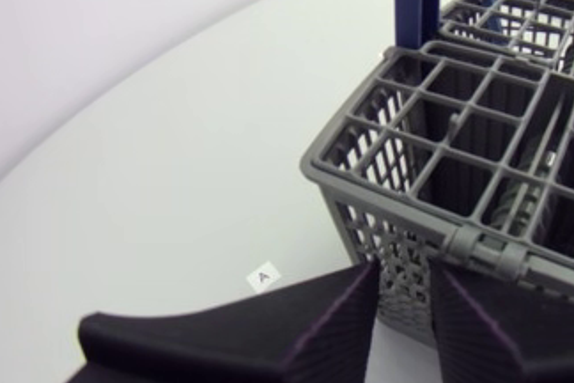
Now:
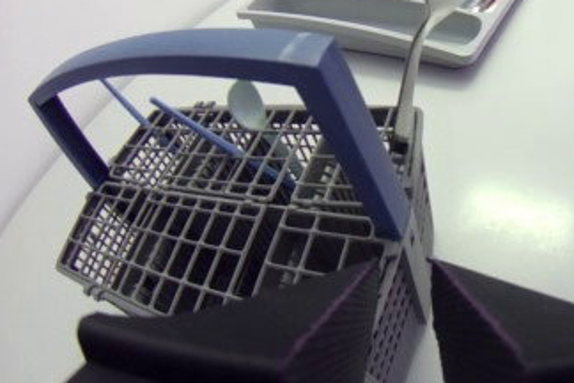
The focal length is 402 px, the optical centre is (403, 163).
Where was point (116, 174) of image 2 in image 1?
[453, 33]
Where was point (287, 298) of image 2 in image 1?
on the gripper
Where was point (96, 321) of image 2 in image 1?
on the gripper
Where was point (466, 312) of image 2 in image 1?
on the gripper
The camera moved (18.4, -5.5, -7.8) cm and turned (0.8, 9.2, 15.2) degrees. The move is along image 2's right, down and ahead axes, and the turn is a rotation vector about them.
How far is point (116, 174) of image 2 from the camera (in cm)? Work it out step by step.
Match in image 1: (453, 33)
Lens distortion: too large to triangulate
Depth ~ 22.7 cm
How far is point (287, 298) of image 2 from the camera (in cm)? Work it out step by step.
Match in image 1: it moves with the camera, so can't triangulate
Depth ~ 6.8 cm
